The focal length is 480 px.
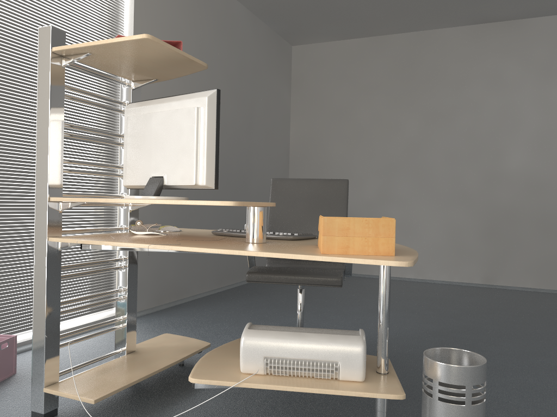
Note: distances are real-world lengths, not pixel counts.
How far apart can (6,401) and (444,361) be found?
183cm

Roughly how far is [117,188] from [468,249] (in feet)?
13.0

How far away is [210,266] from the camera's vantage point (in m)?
4.65

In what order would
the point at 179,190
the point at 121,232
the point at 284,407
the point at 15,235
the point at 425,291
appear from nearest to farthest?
1. the point at 284,407
2. the point at 121,232
3. the point at 15,235
4. the point at 179,190
5. the point at 425,291

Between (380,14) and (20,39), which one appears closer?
(20,39)

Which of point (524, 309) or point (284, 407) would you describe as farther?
point (524, 309)

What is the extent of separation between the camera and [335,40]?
20.2 ft

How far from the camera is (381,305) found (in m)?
1.73

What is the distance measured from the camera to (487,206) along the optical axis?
5460 mm

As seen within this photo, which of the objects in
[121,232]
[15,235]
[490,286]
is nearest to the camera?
[121,232]

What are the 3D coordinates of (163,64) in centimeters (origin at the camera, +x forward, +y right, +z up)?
(202, -48, 60)

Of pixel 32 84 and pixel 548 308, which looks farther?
pixel 548 308

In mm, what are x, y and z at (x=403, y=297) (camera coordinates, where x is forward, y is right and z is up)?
(4719, 1227, -870)

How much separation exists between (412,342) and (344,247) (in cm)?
193

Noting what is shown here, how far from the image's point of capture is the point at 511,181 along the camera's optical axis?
5.36m

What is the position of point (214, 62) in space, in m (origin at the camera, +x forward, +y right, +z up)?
(4.62, -0.62, 1.40)

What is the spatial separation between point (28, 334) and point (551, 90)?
5.42m

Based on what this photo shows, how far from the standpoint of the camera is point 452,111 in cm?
561

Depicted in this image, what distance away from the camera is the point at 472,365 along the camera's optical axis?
1.73m

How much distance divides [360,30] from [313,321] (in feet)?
12.3

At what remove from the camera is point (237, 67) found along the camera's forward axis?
5058mm

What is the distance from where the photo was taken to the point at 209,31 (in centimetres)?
453

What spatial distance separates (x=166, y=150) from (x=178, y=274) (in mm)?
2471
